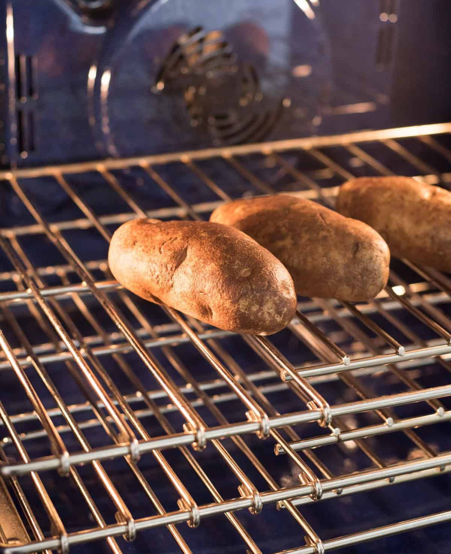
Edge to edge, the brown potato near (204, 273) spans 61 mm.
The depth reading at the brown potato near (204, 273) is 788 mm.
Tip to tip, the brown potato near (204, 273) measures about 125 mm.
